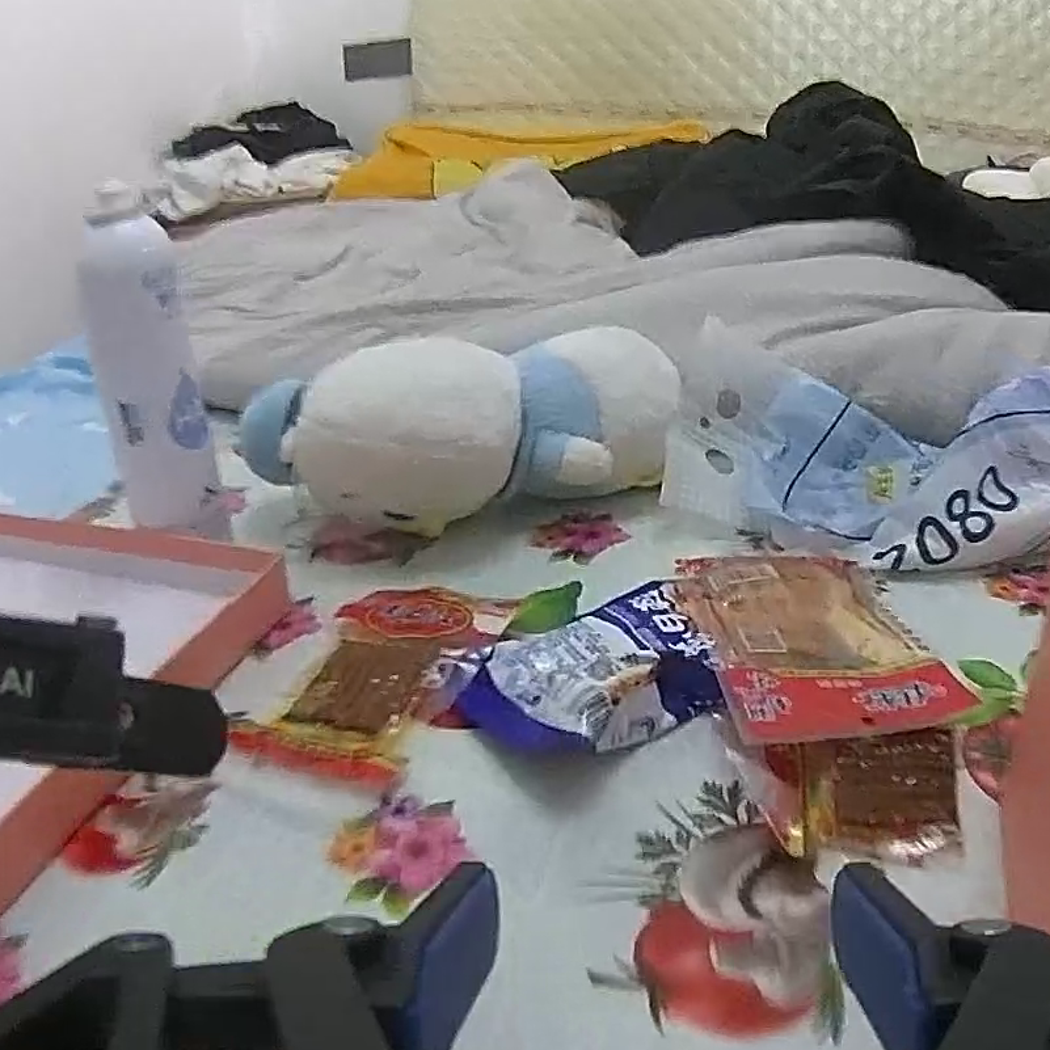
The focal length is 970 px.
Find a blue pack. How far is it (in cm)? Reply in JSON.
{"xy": [618, 677], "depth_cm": 39.1}
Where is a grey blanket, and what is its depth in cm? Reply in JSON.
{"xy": [507, 262], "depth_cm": 88.3}
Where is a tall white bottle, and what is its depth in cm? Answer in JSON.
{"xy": [143, 369], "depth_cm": 44.0}
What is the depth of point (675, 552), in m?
0.526
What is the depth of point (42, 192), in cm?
132.1
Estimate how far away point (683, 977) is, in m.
0.304
